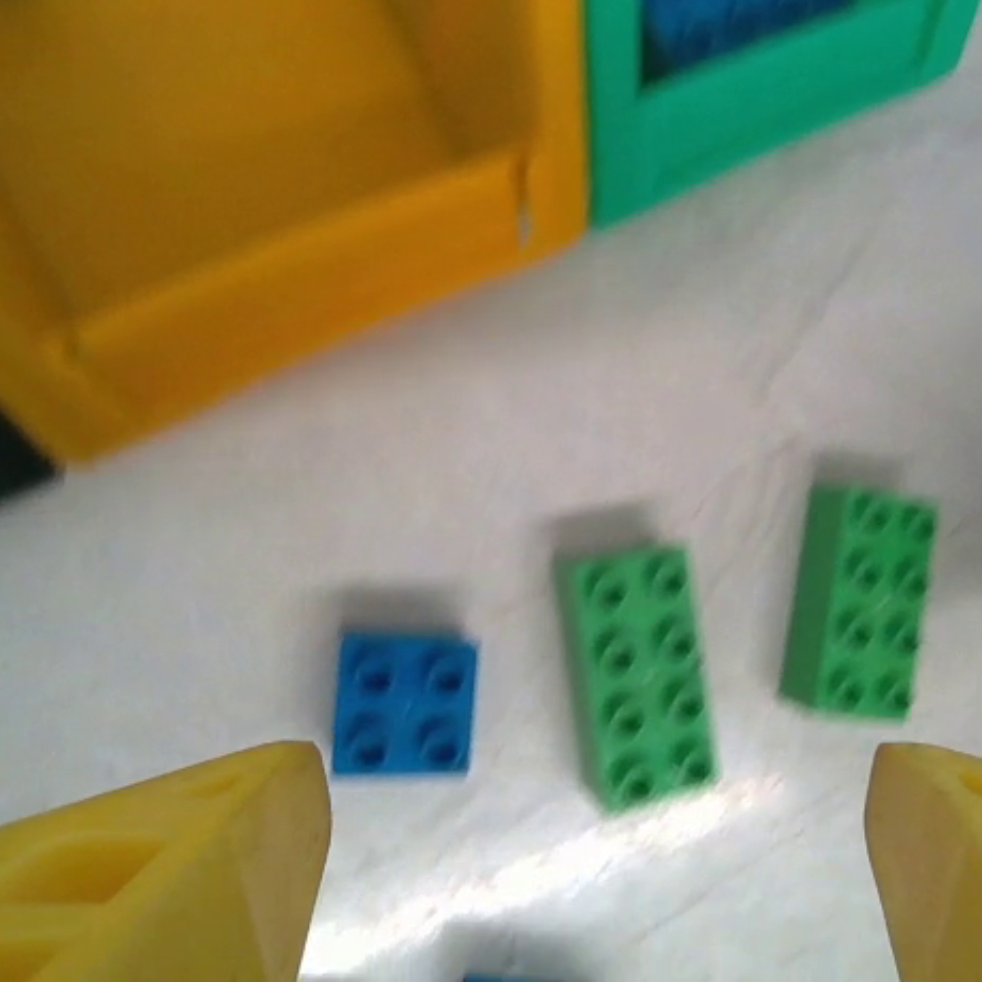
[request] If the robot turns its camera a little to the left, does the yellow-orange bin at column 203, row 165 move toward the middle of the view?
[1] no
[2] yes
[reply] 2
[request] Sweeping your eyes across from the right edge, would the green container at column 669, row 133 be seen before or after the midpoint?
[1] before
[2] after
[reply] 1
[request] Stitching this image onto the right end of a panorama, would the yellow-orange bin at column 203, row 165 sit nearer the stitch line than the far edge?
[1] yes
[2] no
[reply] 1
